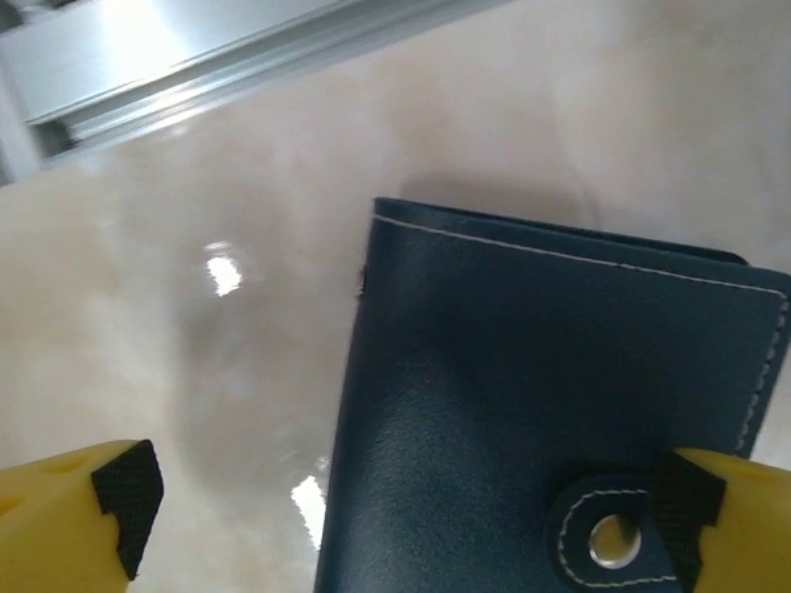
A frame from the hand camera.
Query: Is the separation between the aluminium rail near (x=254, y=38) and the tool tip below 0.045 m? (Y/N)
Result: N
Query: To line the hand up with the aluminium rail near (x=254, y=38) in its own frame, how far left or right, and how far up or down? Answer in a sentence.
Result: In the tool frame, pointing the fingers straight at the aluminium rail near (x=254, y=38) calls for a shift of 0.034 m left and 0.070 m up.
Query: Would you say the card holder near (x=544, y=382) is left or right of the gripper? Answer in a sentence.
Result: To reach the card holder near (x=544, y=382), the hand has to go right.
